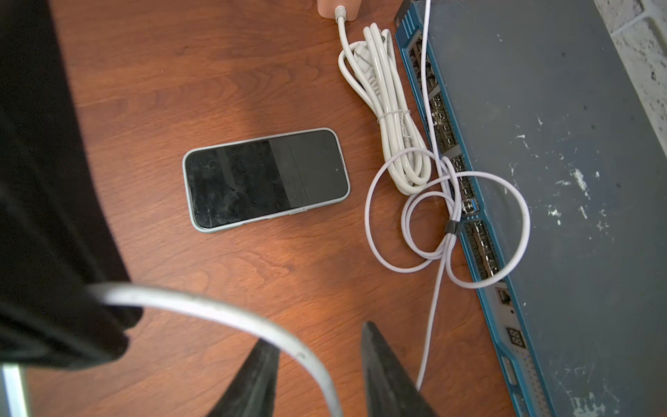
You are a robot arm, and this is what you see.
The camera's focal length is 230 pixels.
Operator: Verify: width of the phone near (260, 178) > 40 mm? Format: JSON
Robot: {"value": true}
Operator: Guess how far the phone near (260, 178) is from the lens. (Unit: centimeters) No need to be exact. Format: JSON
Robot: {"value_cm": 22}
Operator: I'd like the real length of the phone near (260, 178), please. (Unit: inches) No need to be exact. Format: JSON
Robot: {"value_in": 6}
